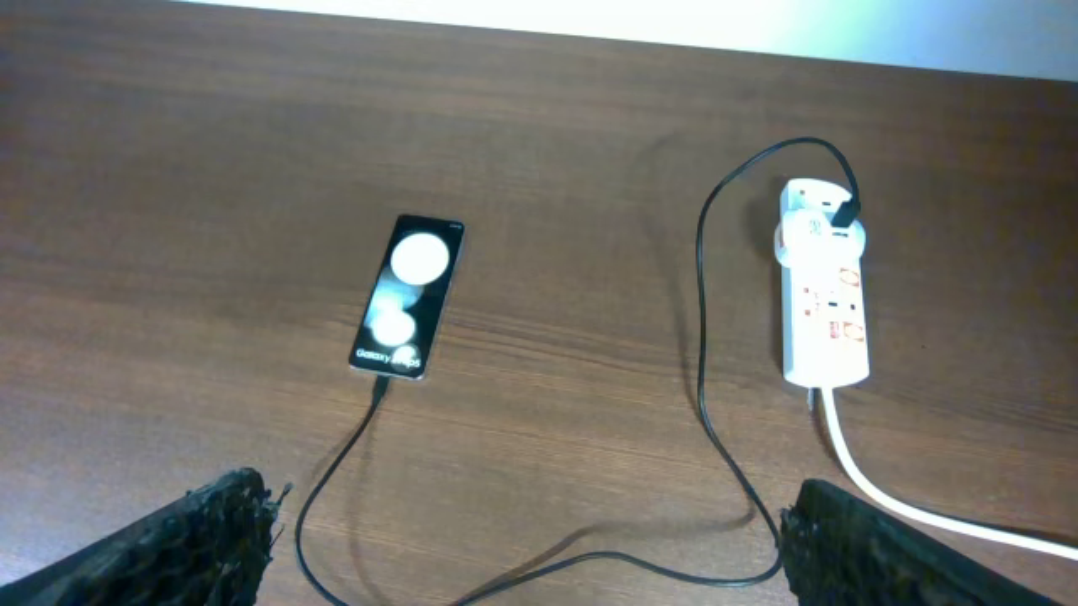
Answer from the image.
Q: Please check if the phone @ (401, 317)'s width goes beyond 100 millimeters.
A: No
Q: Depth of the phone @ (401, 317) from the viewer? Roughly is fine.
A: 51 centimeters
